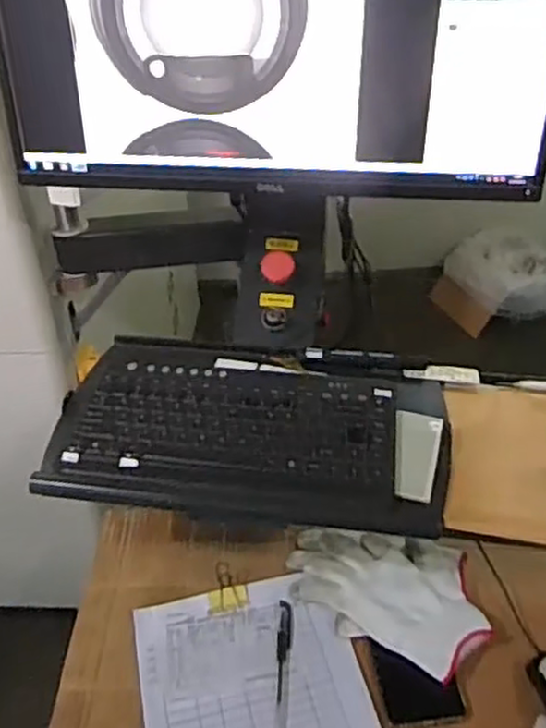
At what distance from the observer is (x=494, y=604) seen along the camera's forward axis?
764 mm

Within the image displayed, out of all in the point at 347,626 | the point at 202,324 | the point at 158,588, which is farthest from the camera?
the point at 202,324

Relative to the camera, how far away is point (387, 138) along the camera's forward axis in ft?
2.284

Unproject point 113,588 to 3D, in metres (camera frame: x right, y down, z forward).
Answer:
(-0.178, 0.248, 0.808)

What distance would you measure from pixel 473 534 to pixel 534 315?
1642mm

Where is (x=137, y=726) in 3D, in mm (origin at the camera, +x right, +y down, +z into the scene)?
(-129, 340, 698)

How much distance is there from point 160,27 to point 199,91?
68 millimetres

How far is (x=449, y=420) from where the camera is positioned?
73.0 cm

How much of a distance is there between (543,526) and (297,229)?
0.445 meters

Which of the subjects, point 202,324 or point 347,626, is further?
point 202,324

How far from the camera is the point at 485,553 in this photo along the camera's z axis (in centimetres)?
79.6

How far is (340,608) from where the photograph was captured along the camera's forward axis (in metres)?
0.750

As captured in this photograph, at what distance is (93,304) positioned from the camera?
1.037 metres

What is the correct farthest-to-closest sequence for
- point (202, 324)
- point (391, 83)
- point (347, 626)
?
point (202, 324)
point (347, 626)
point (391, 83)

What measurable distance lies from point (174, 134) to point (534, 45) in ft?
1.160

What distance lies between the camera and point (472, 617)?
0.726m

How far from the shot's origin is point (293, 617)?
0.759m

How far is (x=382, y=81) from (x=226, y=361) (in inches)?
13.13

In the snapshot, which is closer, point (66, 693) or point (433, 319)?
point (66, 693)

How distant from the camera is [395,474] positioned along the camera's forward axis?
66.7 centimetres

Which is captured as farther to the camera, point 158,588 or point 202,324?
point 202,324

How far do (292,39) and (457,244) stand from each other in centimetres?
170.9

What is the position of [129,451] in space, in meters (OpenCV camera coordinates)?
(-0.137, 0.082, 0.686)
